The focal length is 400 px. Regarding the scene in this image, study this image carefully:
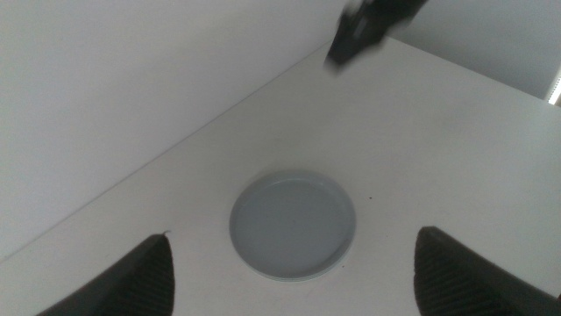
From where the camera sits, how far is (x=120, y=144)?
667mm

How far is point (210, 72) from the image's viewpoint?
0.722 metres

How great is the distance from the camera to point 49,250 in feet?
2.088

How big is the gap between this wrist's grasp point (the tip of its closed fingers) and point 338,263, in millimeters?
455

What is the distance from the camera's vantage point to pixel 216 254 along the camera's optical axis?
1.946 feet

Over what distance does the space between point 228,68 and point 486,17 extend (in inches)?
21.25

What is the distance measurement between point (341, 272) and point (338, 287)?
0.069ft

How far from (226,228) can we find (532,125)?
0.533m

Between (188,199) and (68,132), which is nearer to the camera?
(68,132)

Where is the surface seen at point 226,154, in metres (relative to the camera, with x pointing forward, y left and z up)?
(0.730, 0.099, 0.006)

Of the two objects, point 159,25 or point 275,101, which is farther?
point 275,101

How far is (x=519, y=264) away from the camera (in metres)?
0.522

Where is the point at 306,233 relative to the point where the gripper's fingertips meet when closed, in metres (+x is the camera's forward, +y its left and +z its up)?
(0.470, -0.035, -0.080)

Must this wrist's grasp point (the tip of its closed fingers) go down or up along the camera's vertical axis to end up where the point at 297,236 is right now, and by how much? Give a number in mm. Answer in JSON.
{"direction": "down", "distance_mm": 85}

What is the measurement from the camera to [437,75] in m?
0.767

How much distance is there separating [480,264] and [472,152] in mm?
611

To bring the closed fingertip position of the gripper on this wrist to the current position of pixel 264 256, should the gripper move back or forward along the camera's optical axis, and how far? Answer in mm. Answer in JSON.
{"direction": "forward", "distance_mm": 453}

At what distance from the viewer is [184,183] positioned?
69.6 centimetres

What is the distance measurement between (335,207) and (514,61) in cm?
53.5

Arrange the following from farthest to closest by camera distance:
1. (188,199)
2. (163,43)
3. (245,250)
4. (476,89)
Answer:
(476,89)
(188,199)
(163,43)
(245,250)

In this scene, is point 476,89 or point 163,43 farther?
point 476,89

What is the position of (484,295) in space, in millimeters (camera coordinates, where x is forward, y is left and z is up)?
(82, -42, -28)

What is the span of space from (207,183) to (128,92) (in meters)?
0.196

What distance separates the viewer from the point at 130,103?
2.098 ft

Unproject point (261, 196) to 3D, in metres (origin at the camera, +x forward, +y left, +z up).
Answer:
(0.646, 0.030, -0.062)

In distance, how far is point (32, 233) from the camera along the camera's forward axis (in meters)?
0.639

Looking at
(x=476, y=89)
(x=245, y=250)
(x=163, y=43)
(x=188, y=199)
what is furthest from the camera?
(x=476, y=89)
